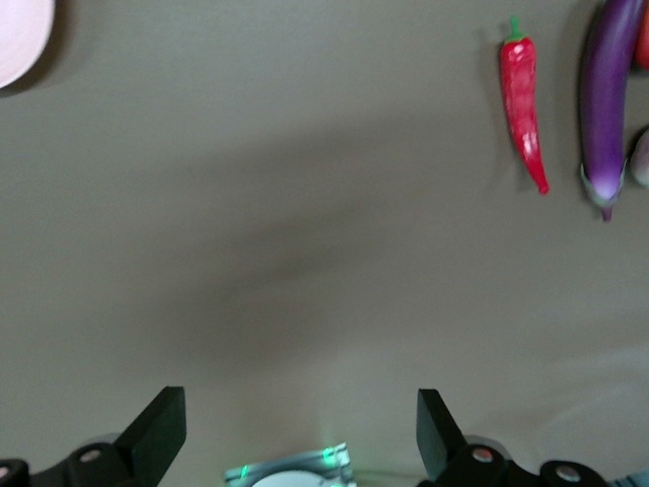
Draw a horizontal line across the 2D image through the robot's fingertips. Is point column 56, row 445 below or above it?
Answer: Point column 56, row 445 appears below the robot's fingertips in the 2D image.
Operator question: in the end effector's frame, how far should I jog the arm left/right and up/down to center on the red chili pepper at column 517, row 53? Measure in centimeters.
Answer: Shift 19.4 cm to the right and 23.1 cm up.
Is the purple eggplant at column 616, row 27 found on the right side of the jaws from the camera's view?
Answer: yes
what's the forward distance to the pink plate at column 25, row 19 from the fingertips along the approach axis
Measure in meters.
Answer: 0.191 m ahead.
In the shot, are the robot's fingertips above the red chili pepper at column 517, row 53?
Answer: No.
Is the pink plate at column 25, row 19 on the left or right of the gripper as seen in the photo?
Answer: I'm going with left.
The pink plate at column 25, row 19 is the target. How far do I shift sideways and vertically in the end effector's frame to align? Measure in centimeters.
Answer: The in-plane displacement from the gripper axis to the pink plate at column 25, row 19 amounts to 24.7 cm to the left and 24.1 cm up.
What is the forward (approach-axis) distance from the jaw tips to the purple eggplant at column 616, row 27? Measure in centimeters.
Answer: 23.2 cm more.
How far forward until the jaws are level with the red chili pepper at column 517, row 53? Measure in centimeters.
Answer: The red chili pepper at column 517, row 53: 23.5 cm.
